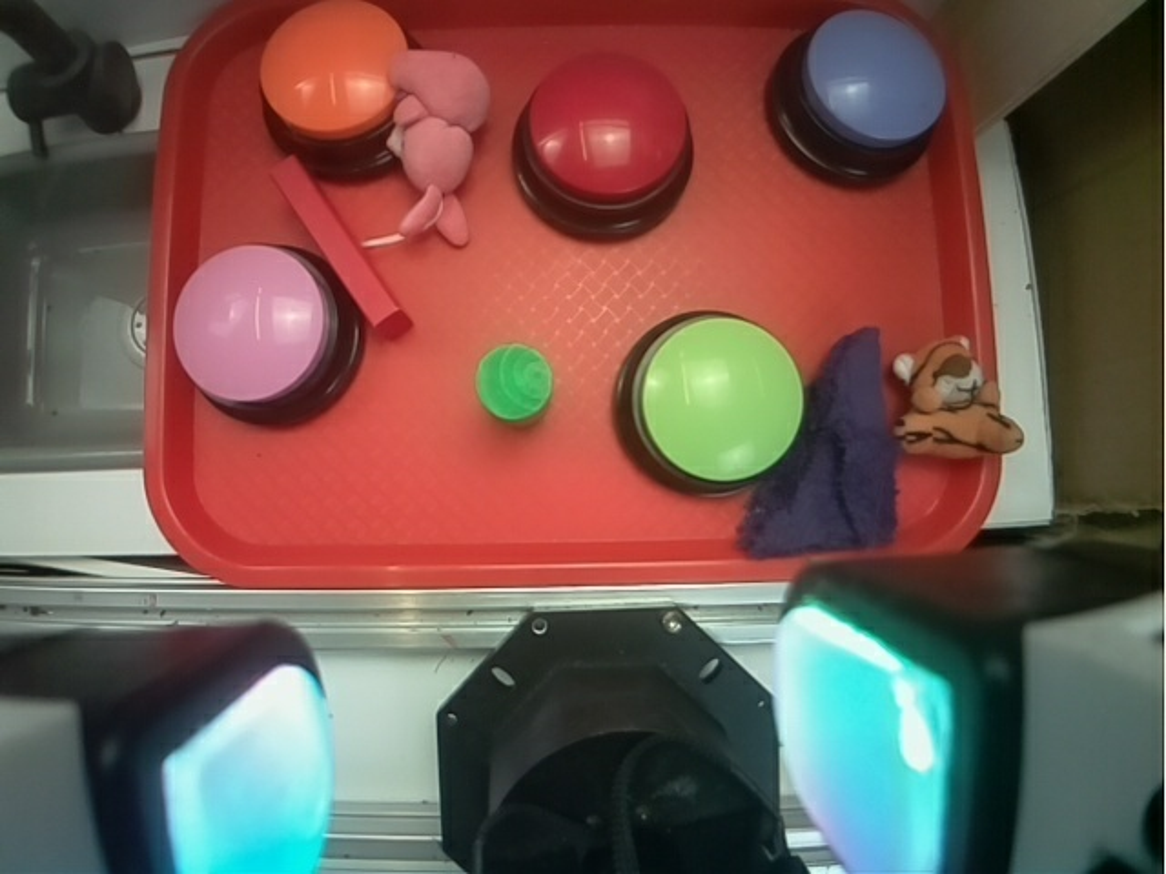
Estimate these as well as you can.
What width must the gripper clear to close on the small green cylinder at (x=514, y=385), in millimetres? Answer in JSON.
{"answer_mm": 30}
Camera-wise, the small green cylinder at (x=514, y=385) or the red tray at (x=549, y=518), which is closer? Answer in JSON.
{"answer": "small green cylinder"}
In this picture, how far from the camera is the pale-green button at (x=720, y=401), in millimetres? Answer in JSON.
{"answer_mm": 256}
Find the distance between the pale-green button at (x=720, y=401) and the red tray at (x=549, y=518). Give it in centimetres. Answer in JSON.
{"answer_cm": 9.8}
